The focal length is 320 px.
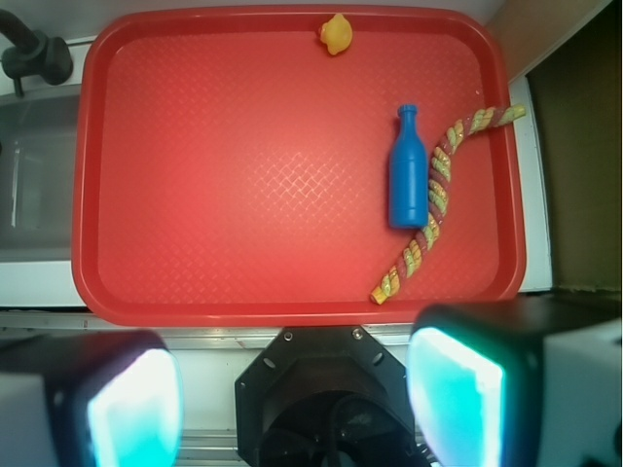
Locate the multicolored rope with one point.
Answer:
(434, 197)

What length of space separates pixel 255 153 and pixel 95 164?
0.484 ft

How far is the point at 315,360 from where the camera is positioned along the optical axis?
0.256m

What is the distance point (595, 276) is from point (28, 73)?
55.0 cm

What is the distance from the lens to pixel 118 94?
0.973 feet

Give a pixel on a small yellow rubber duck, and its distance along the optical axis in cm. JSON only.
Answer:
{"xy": [336, 33], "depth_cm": 29.0}

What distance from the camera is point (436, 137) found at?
295mm

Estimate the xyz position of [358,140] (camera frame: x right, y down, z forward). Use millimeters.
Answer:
(58, -90, 295)

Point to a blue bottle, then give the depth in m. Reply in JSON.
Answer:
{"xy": [408, 169], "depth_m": 0.266}

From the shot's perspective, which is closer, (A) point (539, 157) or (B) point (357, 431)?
(B) point (357, 431)

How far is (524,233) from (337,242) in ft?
0.541

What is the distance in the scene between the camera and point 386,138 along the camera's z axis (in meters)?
0.295

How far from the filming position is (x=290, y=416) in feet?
0.661

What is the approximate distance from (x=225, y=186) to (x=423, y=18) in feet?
0.819

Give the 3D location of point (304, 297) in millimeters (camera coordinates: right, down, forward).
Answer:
(7, 52, 283)

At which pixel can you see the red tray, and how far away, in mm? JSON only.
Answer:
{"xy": [243, 175], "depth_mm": 292}

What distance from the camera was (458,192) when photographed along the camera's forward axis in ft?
0.954

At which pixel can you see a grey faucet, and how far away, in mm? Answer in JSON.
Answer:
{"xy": [34, 53], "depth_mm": 269}

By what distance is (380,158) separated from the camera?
0.963ft

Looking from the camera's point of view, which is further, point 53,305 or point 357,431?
point 53,305

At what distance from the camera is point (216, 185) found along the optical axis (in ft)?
0.954
